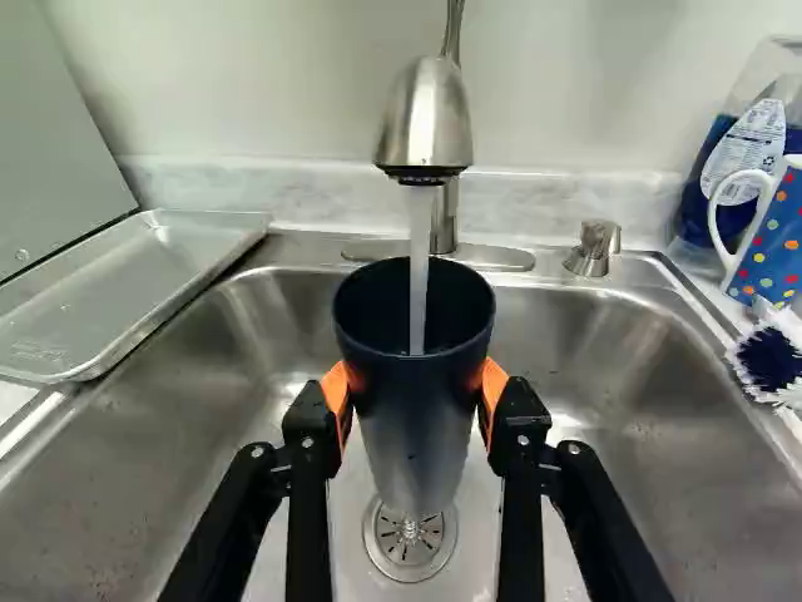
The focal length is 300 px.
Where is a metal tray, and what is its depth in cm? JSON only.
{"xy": [77, 312], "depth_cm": 32.4}
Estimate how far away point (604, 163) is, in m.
0.41
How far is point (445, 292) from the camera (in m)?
0.18
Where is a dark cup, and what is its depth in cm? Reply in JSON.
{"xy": [414, 400], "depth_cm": 12.4}
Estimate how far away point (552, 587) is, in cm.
30.4
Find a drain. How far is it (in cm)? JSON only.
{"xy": [407, 548], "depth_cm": 33.7}
